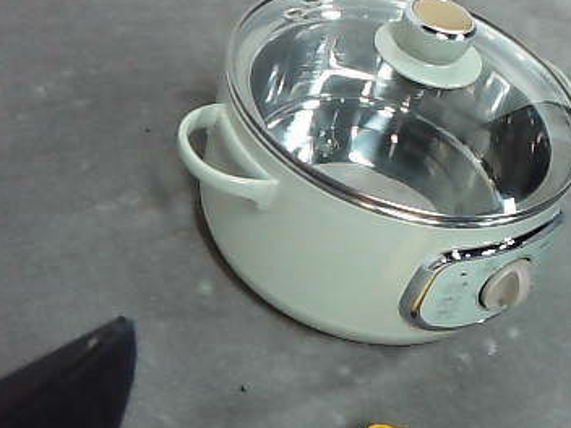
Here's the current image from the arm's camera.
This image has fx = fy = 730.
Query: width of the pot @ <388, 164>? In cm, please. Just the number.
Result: 21.9
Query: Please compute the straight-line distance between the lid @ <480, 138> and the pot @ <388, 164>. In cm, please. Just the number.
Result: 7.7
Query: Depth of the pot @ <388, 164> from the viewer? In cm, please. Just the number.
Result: 58.7
